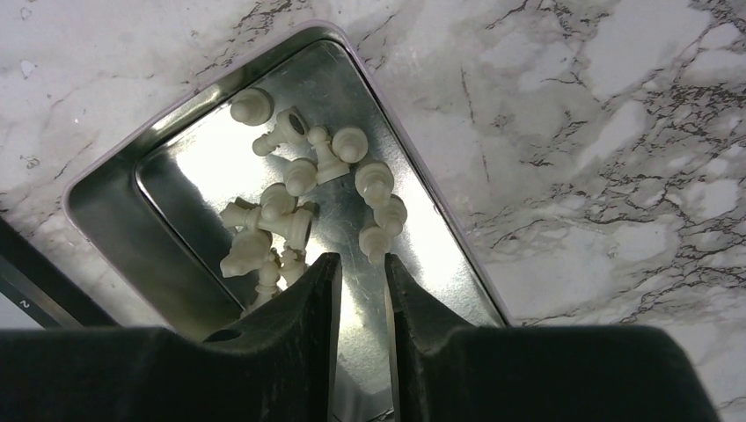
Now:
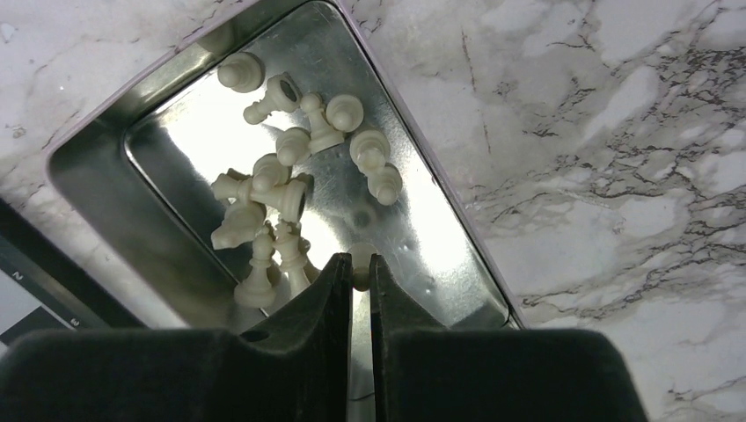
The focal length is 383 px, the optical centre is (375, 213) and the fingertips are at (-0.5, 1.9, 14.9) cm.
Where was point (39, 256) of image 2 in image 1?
[45, 283]
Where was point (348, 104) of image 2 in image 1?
[354, 136]
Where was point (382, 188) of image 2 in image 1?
[389, 221]
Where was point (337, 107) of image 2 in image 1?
[343, 140]
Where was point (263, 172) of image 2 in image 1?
[271, 202]
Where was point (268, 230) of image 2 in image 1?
[274, 257]
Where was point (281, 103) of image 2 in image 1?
[290, 136]
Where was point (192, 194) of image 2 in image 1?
[200, 223]
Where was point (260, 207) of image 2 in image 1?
[267, 234]
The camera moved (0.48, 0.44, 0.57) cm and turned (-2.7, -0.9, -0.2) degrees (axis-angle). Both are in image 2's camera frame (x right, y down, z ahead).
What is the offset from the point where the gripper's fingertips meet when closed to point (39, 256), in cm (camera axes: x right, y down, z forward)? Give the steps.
In image 1: (45, 283)
Lens distortion: small, but the shift is too small to rely on once the turn is undone
Estimated depth ~ 17.7 cm
Right of the camera ~ -15.8 cm
Down from the camera ~ 2.0 cm
From the fingertips = (right, down, depth) - fingertips = (-15.8, 2.0, 17.7) - (-0.5, 1.9, 14.9) = (-15.3, 0.1, 2.8) cm
Between the fingers? no
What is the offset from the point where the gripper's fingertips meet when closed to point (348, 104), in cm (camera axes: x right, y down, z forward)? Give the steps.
In image 1: (354, 136)
Lens distortion: small
With the camera's turn undone = (354, 136) rotated by (2.7, 0.9, 0.2) degrees = (360, 117)
Shift in y = 117 - 104 = 13 px
Pixels from centre = 117 - 213 = -96 px
Depth = (focal length * move down - pixels from centre * move ahead) / shift = (383 * 0.44 - (-96) * 0.57) / 13 = (168.52 - (-54.72)) / 13 = 223.24 / 13 = 17.2 cm
Right of the camera = (x - centre x) * depth / focal length = (348 - 375) * 17.2 / 383 = -1.2 cm
Down from the camera = (y - centre y) * depth / focal length = (104 - 213) * 17.2 / 383 = -4.9 cm
From the fingertips = (right, down, depth) - fingertips = (-1.2, -4.9, 17.2) - (-0.5, 1.9, 14.9) = (-0.7, -6.8, 2.3) cm
Between the fingers? no
